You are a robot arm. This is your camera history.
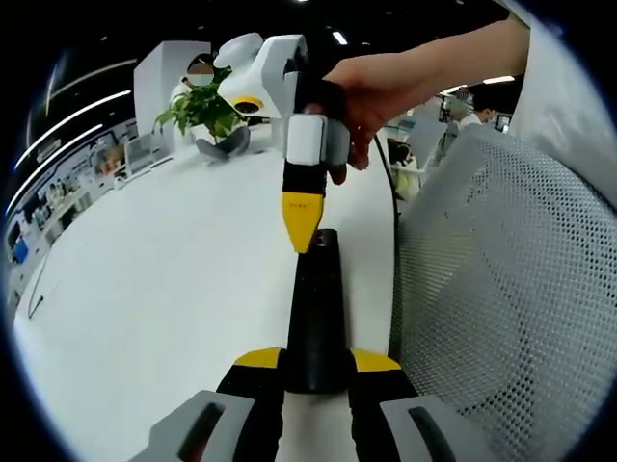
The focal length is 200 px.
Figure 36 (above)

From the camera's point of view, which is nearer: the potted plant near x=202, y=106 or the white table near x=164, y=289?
white table
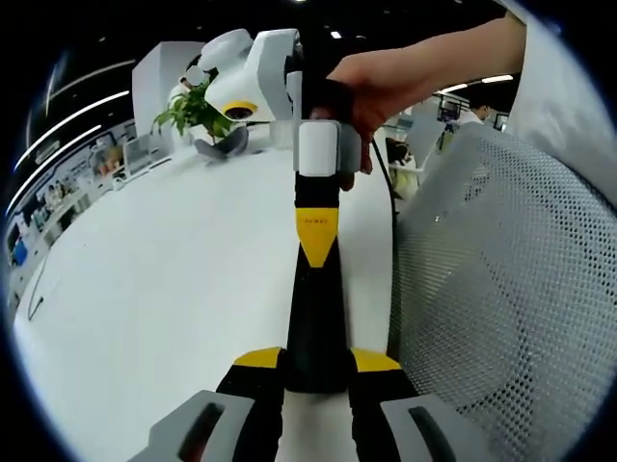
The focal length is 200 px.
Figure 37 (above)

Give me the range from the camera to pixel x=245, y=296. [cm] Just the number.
16.1
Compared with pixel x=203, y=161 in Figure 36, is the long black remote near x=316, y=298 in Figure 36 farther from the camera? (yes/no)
No.
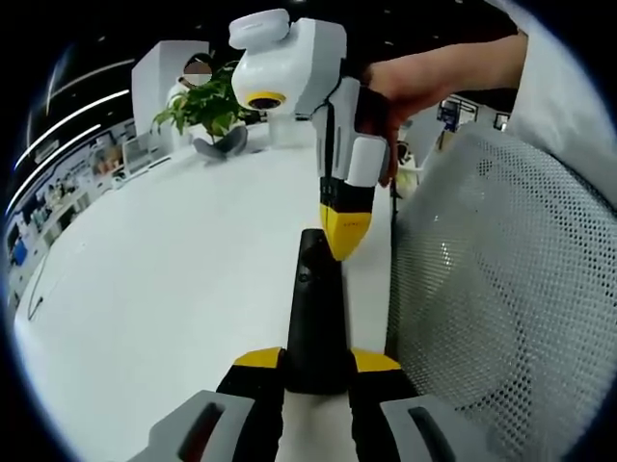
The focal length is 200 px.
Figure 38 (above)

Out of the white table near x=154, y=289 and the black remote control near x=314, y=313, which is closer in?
black remote control
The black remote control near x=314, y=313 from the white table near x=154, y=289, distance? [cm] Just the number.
17.1
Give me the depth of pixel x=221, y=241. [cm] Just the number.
21.8
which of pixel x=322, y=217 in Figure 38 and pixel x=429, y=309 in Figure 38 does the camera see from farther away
pixel x=322, y=217 in Figure 38
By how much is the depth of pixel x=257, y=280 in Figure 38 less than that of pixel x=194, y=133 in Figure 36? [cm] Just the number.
33.5
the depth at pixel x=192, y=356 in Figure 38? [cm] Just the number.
11.4
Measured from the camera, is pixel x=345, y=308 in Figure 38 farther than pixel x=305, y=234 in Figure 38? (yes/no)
No.
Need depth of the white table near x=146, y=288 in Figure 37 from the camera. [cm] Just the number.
15.9
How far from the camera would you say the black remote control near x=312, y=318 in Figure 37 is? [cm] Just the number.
12.7
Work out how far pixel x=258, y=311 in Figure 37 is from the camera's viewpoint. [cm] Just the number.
15.0
